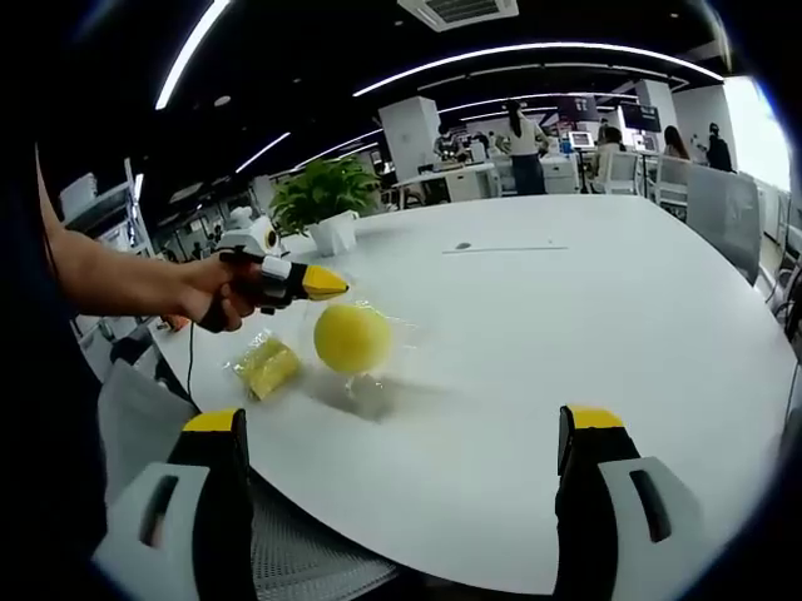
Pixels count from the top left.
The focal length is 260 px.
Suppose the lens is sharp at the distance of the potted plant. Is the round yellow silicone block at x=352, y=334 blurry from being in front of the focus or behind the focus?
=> in front of the focus
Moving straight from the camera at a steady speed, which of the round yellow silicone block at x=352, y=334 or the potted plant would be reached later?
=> the potted plant
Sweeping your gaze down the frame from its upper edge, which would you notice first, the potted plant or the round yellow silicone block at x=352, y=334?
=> the potted plant
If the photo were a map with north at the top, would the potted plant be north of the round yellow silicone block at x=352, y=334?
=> yes
